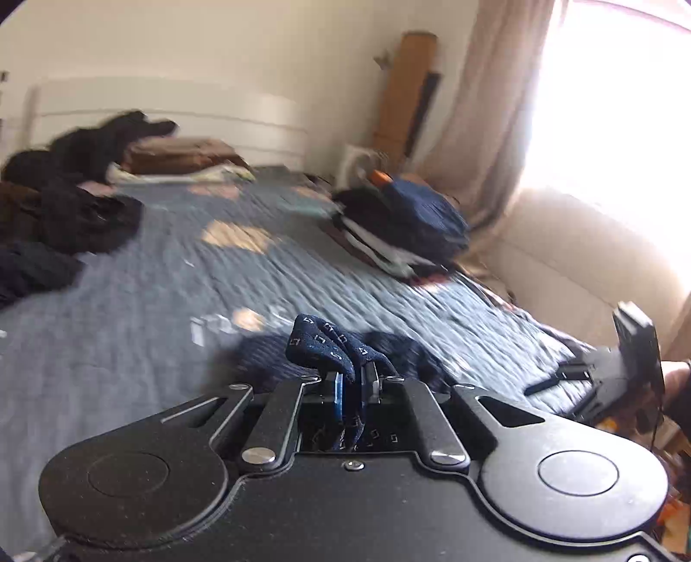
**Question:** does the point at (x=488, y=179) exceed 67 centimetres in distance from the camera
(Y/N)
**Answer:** Y

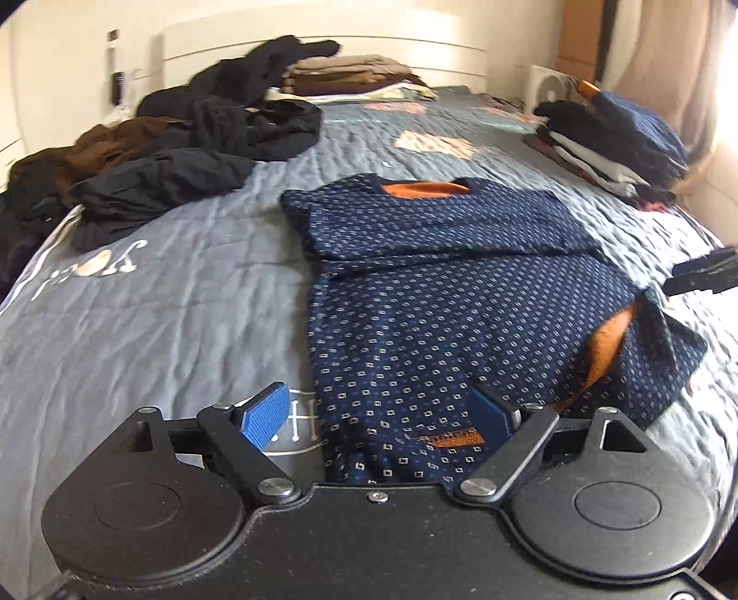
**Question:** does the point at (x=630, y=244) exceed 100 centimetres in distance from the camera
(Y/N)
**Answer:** N

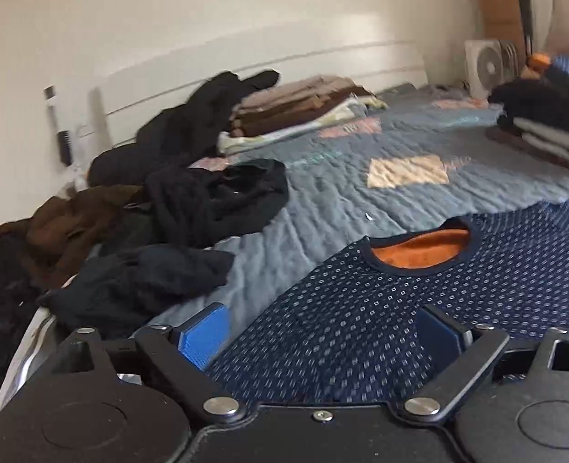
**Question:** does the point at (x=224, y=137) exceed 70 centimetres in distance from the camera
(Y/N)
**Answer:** Y

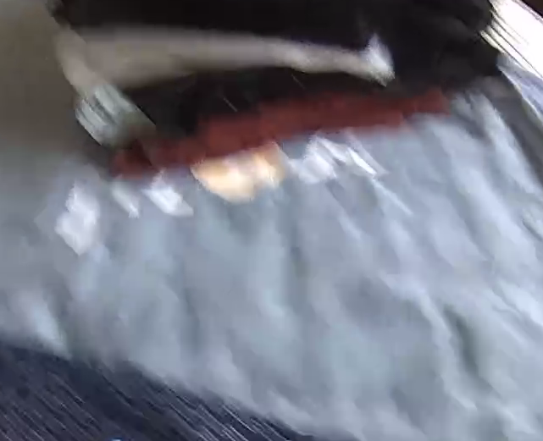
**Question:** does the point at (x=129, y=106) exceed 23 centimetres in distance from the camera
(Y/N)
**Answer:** Y

